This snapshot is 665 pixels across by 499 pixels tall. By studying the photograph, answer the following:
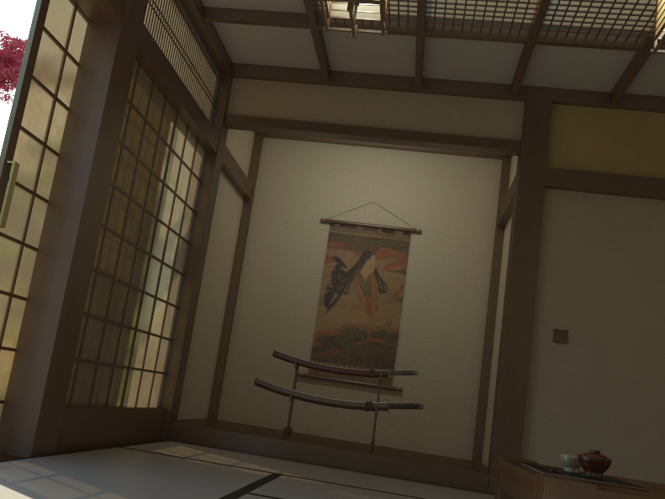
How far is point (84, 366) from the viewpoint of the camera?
4103 mm

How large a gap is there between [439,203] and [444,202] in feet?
0.16

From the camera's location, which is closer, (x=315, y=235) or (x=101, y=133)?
(x=101, y=133)

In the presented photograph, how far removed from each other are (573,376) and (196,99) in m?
3.36

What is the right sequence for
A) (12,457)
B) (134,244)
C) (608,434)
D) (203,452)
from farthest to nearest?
(608,434), (203,452), (134,244), (12,457)

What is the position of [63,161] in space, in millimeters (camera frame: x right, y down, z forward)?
(-1363, -443, 3719)

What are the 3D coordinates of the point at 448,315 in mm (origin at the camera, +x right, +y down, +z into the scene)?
(1053, 597, 6839)

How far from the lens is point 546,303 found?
17.9 feet

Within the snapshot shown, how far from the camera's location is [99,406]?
4373mm

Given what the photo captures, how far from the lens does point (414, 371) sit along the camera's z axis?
5949 mm

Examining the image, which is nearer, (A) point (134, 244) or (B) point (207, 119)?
(A) point (134, 244)

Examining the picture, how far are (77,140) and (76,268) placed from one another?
2.14ft

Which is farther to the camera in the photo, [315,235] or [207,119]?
[315,235]

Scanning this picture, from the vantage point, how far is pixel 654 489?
93.1 inches

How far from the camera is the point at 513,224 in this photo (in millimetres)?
5567

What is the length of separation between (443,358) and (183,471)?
11.5ft

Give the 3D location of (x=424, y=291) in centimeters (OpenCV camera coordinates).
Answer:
(84, 39, 690)

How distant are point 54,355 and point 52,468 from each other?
593 mm

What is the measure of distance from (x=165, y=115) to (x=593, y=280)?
322 centimetres

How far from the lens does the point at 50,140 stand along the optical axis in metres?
3.66

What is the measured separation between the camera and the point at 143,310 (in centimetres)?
491

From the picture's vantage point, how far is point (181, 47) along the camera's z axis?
5035 mm

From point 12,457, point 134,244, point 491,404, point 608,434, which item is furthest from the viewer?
point 491,404
